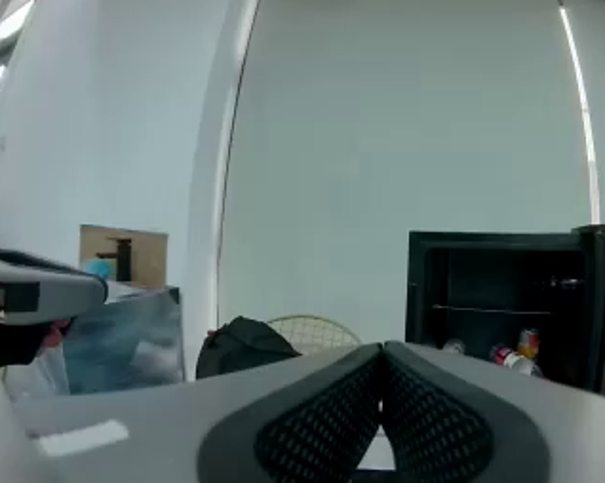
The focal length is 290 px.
Estimate the depth separation of point x=571, y=103 relative to the small black fridge at pixel x=505, y=242. A rough figure will do. Say it as you would aloud. forty-one centimetres
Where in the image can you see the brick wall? not in frame
